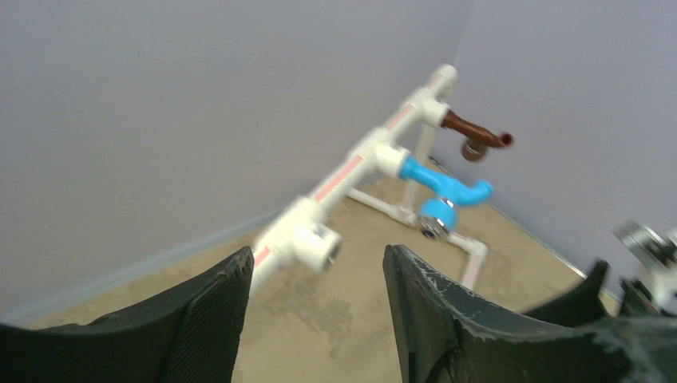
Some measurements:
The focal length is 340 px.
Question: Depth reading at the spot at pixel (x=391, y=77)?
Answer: Approximately 80.2cm

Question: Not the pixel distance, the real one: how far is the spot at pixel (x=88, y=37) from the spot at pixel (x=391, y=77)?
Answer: Approximately 57.7cm

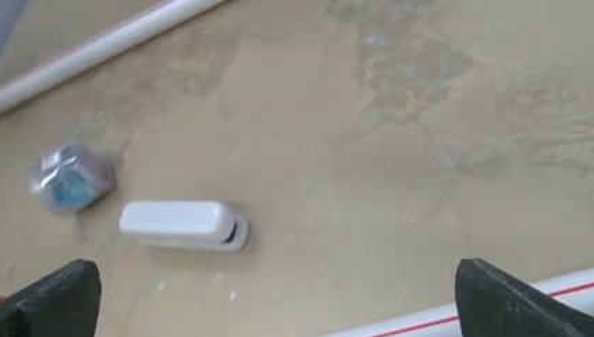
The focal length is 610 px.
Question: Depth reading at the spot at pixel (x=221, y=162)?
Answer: Approximately 51.2cm

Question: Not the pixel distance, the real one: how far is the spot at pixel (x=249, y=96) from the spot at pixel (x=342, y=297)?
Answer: Approximately 21.0cm

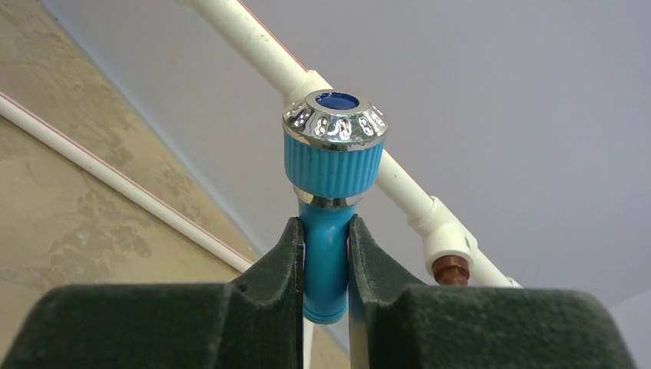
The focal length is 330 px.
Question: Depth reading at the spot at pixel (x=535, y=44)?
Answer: Approximately 45.7cm

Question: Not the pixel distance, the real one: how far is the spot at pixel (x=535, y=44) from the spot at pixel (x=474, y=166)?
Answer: Approximately 18.9cm

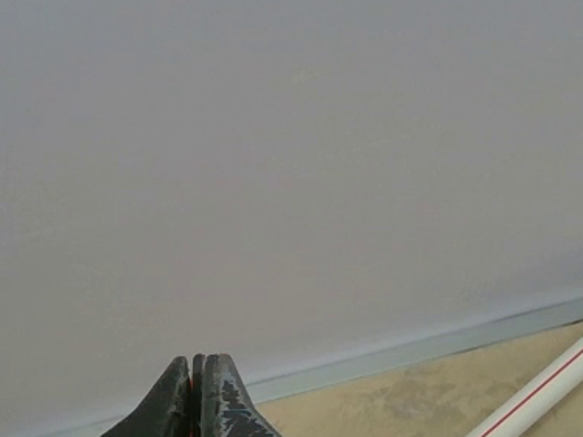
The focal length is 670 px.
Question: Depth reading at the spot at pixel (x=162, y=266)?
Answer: Approximately 50.1cm

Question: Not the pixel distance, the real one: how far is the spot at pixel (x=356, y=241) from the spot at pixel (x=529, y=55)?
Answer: Approximately 17.9cm

